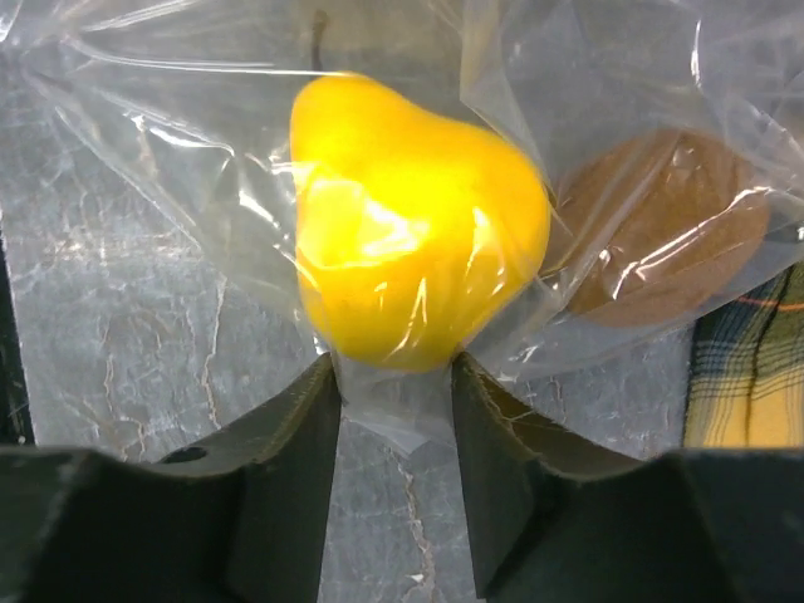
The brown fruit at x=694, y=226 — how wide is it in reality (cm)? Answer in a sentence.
A gripper closing on the brown fruit at x=694, y=226 needs an opening of about 7.4 cm.
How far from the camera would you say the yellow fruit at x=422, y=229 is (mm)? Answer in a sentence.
From where the picture was taken, the yellow fruit at x=422, y=229 is about 113 mm away.
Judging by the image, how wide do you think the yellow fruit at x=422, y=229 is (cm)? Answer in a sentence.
The width across the yellow fruit at x=422, y=229 works out to 6.1 cm.
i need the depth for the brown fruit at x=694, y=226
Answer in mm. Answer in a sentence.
From the viewpoint of this photo, the brown fruit at x=694, y=226 is 181 mm away.
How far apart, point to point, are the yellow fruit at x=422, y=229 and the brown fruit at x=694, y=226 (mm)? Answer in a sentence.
From the yellow fruit at x=422, y=229 to the brown fruit at x=694, y=226 it is 125 mm.
